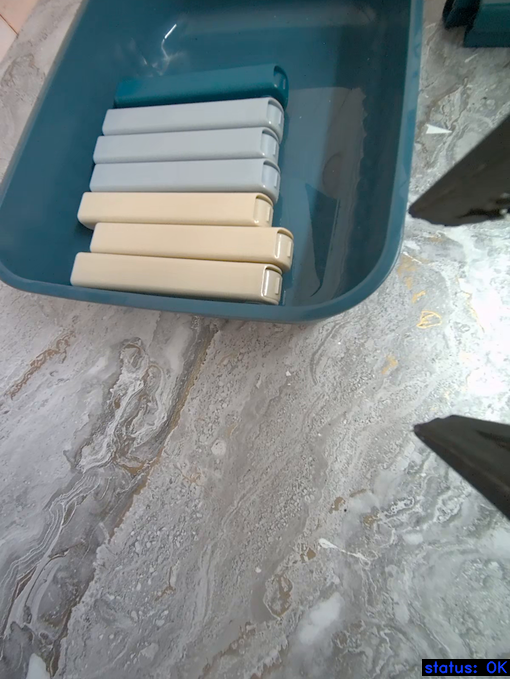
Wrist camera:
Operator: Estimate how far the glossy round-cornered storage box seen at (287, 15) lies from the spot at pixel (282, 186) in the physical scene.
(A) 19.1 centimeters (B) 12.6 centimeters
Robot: A
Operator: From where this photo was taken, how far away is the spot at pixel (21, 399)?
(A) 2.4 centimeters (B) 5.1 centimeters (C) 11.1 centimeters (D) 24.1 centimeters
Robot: D
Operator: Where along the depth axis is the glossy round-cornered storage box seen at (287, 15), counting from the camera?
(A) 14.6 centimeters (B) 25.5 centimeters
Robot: B
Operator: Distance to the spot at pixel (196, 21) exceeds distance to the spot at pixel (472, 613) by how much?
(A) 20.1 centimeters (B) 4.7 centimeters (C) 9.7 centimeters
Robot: C
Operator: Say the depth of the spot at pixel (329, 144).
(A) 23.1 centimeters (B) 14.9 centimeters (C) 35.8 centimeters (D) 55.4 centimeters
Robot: A
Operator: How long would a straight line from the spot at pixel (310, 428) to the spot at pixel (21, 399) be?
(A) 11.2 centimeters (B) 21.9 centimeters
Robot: B
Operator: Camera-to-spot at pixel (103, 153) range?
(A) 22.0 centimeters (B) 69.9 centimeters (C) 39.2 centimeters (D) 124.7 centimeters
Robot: A
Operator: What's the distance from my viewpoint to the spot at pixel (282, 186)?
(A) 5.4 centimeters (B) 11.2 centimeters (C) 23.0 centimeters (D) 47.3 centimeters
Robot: C
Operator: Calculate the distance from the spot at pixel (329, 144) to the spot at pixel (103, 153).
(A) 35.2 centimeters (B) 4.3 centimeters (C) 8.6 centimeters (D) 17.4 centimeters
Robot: D
